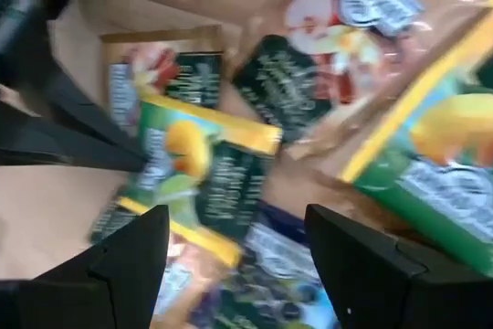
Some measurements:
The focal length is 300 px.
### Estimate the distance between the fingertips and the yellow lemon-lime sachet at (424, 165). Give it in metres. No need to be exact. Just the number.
0.06

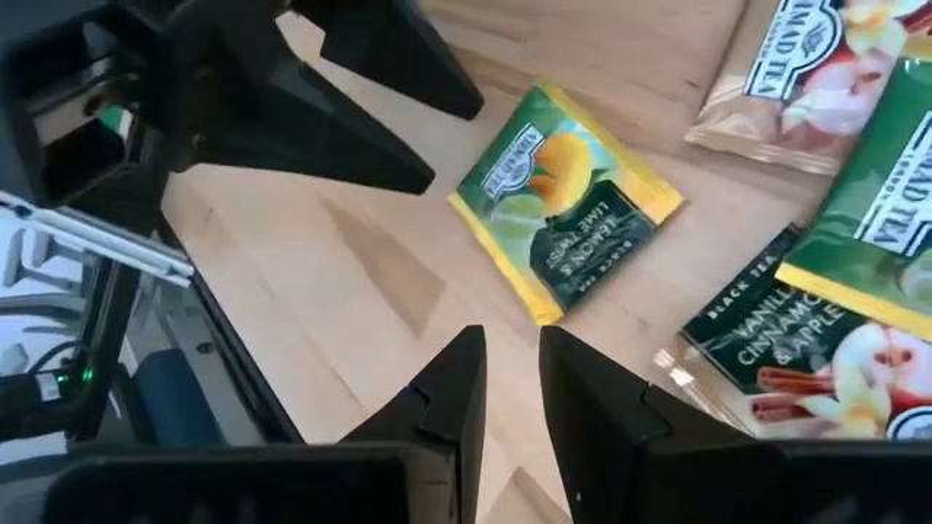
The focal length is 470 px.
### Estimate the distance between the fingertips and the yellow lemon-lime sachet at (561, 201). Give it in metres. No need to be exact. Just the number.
0.08

